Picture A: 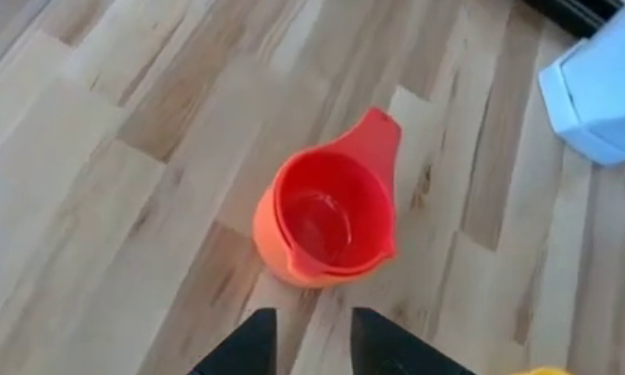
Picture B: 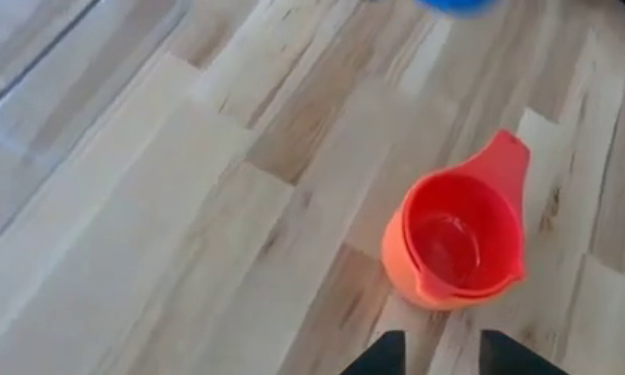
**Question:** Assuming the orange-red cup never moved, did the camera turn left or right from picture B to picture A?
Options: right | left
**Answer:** right

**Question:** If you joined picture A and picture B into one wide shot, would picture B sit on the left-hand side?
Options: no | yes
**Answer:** yes

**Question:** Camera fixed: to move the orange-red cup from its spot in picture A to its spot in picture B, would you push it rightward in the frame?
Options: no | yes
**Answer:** yes

